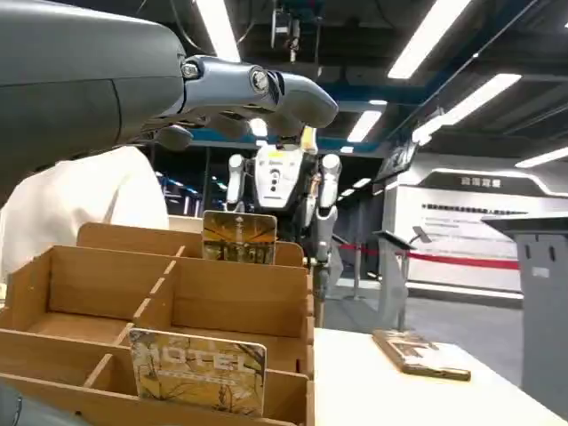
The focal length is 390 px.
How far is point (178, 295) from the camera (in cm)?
28.3
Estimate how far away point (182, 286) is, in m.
0.282
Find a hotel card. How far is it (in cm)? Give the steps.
Location: (198, 370)
Edges: (133, 364), (264, 381)
Size in pixels = √((264 − 133)² + (381 − 364)²) = 132 px
Actual size ≈ 5.3 cm
Depth = focal length × actual size ÷ size in pixels = 390 × 5.3 ÷ 132 = 15.7 cm
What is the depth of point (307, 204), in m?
2.511
